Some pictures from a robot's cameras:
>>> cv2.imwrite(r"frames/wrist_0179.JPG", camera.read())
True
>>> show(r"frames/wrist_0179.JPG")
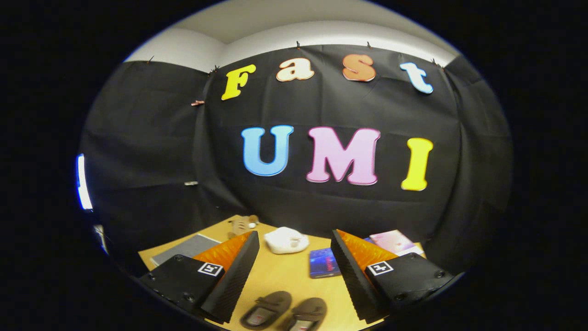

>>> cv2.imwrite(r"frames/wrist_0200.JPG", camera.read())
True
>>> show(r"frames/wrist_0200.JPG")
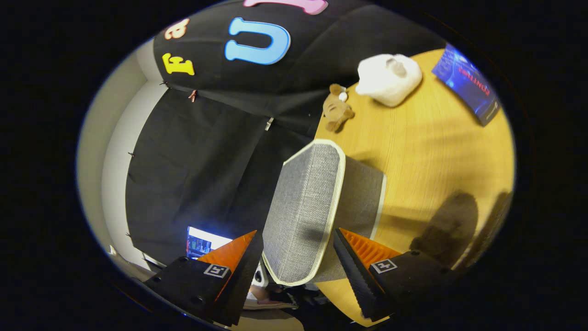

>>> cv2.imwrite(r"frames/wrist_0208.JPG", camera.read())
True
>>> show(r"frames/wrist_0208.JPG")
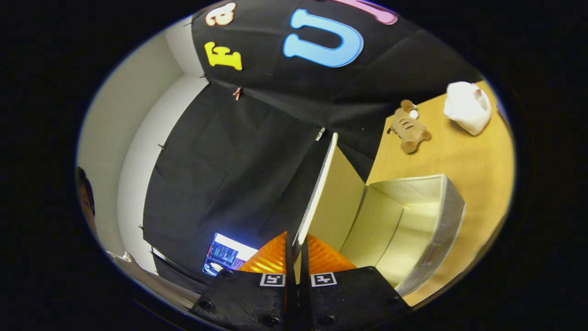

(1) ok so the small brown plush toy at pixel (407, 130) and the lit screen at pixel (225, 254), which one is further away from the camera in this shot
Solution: It would be the lit screen.
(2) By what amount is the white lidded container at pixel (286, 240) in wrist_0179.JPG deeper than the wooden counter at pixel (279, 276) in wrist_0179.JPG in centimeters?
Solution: 13.0 centimeters, approximately.
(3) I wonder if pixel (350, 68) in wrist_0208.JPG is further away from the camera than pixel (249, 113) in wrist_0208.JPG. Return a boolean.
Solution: False
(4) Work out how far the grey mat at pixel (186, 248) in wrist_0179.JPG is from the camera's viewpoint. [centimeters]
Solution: Around 33.1 centimeters.
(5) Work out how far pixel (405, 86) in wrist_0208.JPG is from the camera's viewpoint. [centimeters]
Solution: I'd estimate 40.1 centimeters.
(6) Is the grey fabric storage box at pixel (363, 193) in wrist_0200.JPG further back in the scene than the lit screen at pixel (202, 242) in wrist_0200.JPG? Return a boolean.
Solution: False
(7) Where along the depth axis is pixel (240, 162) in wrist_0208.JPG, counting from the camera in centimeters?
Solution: Around 97.1 centimeters.
